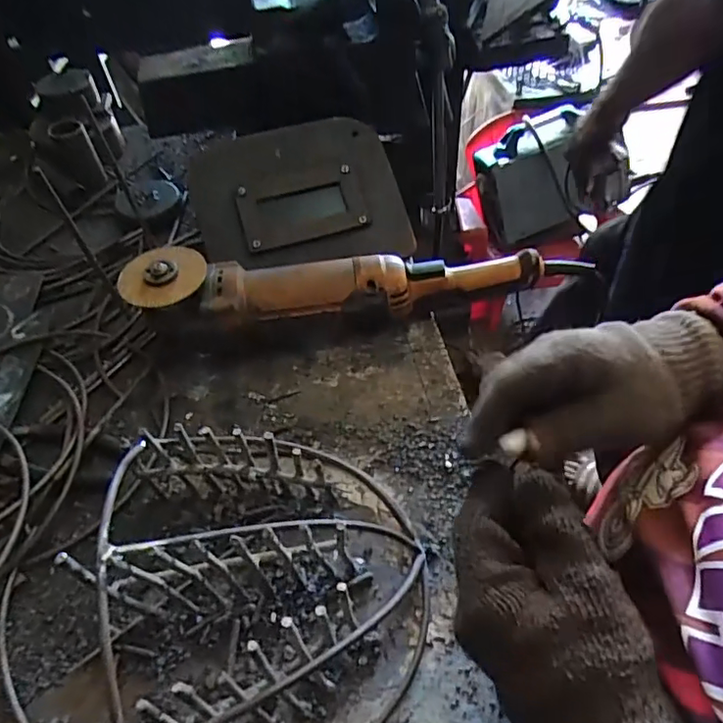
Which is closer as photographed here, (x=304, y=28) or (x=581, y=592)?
(x=581, y=592)

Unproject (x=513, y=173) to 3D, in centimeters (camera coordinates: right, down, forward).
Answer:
(39.7, -48.9, 145.9)

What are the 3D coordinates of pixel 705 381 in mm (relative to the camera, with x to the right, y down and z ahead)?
(196, 11, 319)

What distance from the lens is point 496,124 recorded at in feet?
4.881

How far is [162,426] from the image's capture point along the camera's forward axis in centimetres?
49.9

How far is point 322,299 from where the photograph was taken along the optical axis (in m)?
0.501

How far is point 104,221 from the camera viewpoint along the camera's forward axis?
663 mm

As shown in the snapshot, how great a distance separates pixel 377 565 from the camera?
397 millimetres

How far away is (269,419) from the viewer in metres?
0.493

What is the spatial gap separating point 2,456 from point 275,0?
1.735 ft

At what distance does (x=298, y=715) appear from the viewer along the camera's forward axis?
1.118ft

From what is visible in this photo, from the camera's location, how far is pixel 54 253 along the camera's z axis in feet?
2.074

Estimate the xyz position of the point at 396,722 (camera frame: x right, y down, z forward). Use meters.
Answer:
(0.021, 0.216, 0.335)

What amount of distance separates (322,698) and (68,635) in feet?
0.595

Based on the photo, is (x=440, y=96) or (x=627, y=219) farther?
(x=627, y=219)

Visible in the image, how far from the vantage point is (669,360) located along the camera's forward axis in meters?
0.316

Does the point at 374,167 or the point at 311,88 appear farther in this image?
the point at 311,88

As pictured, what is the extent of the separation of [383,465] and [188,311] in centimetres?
21.1

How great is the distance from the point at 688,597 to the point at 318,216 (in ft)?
1.571

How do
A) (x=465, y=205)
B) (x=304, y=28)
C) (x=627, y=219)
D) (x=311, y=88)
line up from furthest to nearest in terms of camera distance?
(x=465, y=205) → (x=627, y=219) → (x=311, y=88) → (x=304, y=28)

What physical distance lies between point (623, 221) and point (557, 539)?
91.6cm

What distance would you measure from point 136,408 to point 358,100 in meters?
0.471

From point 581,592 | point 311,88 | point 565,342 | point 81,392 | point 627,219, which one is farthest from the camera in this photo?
point 627,219
